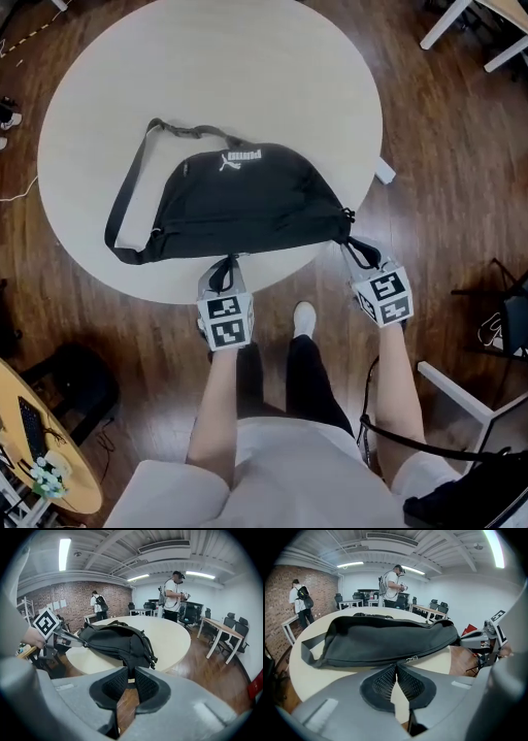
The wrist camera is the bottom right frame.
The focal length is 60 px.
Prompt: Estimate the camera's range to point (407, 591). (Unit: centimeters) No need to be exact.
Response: The depth is 380 centimeters.

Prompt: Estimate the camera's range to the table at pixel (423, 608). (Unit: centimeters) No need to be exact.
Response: The depth is 181 centimeters.

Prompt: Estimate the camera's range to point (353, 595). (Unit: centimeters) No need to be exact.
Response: The depth is 292 centimeters.

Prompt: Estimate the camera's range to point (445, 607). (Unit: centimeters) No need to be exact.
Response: The depth is 222 centimeters.

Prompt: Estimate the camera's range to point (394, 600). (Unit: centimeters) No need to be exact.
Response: The depth is 122 centimeters.

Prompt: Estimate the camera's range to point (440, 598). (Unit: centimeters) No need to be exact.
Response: The depth is 256 centimeters.

